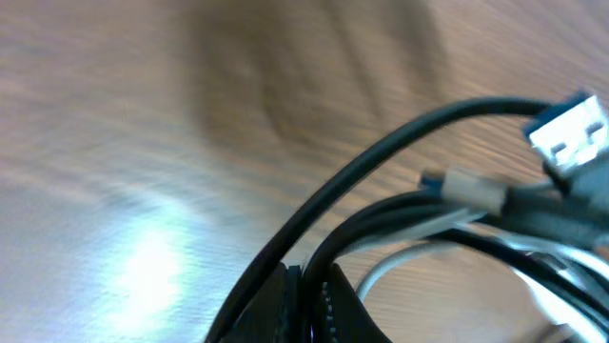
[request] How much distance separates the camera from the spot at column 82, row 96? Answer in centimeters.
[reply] roughly 15.9 cm
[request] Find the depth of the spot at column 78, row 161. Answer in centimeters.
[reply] roughly 16.4 cm
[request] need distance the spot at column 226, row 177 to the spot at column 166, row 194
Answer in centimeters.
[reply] roughly 3.5 cm
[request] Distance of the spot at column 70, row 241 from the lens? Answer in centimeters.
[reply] roughly 16.9 cm
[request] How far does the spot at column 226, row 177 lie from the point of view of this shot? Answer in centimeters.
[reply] roughly 18.6 cm
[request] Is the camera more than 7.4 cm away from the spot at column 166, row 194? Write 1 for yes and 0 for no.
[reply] 1
